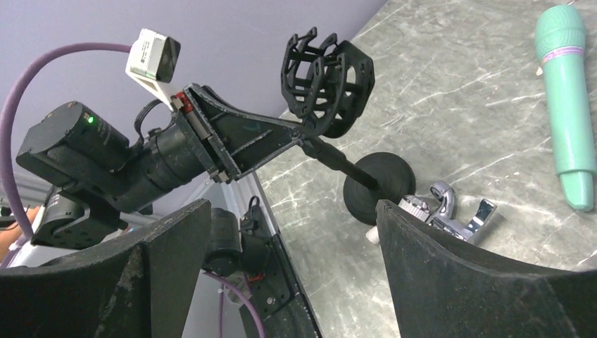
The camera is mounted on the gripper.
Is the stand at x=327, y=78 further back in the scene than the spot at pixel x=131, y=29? Nope.
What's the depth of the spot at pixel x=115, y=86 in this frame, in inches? 21.6 in.
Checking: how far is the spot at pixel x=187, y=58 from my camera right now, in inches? 22.2 in.
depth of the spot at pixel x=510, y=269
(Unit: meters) 0.065 m.
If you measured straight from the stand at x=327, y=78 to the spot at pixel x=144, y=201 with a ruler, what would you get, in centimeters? 22.1 cm.
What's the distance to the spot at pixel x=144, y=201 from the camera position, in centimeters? 31.1 cm.
